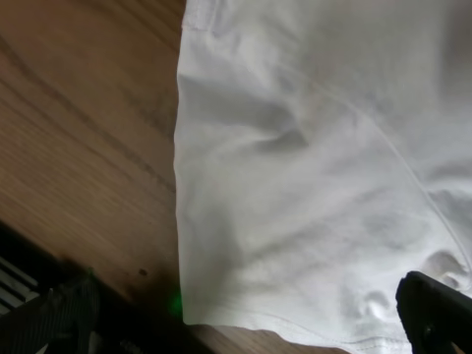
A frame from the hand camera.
Question: Does the white T-shirt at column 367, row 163 lie left or right of the jaws?
Answer: Right.

Question: How far must you still advance to be level with the white T-shirt? Use m.
Answer: 0.087m.

